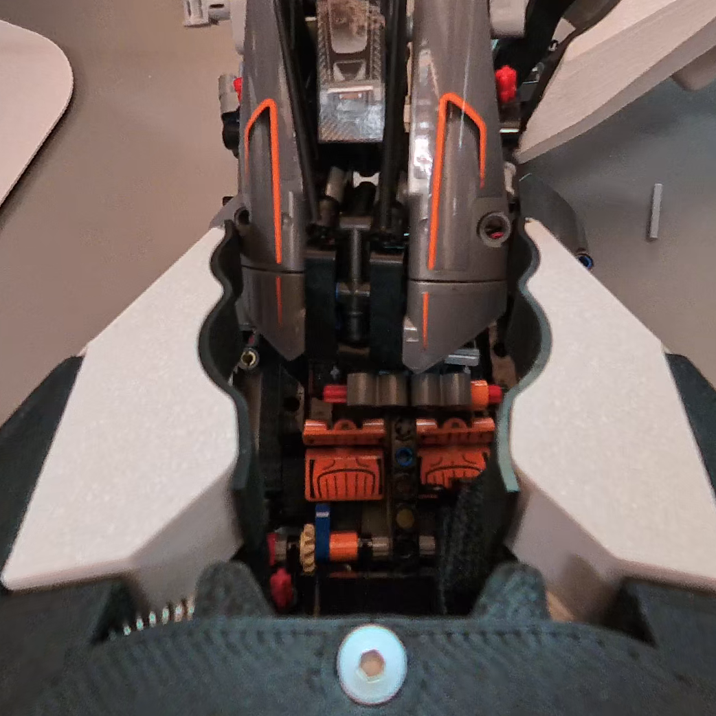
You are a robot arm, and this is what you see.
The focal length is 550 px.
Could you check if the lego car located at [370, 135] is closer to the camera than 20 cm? yes
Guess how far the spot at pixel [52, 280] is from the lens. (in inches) Roughly 8 in.
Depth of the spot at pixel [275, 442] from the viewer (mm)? Maybe 163 mm.
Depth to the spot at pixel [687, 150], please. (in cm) The camera is 21 cm from the spot at pixel [687, 150].
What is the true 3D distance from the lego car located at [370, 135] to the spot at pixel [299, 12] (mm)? Straight line: 34 mm.
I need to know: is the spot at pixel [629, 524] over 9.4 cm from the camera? no
